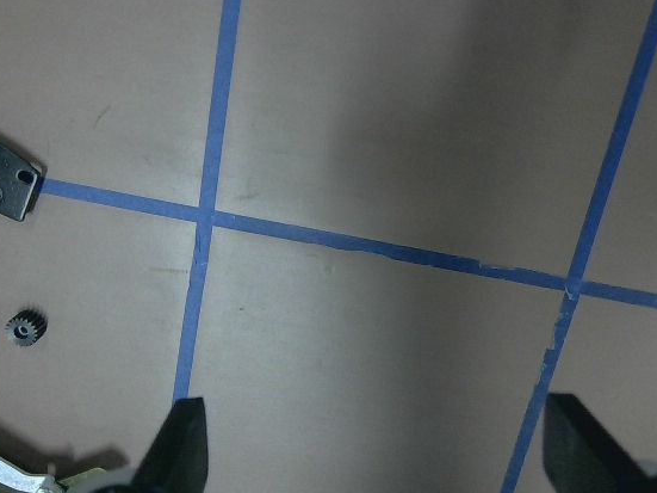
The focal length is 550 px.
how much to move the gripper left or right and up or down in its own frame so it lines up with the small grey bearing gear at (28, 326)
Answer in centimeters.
Left: 21.1 cm / down: 4.2 cm.
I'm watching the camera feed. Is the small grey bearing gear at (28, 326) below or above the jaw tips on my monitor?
Above.
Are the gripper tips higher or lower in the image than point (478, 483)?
Higher.
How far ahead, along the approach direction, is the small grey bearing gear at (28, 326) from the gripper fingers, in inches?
Approximately 7.7 in.
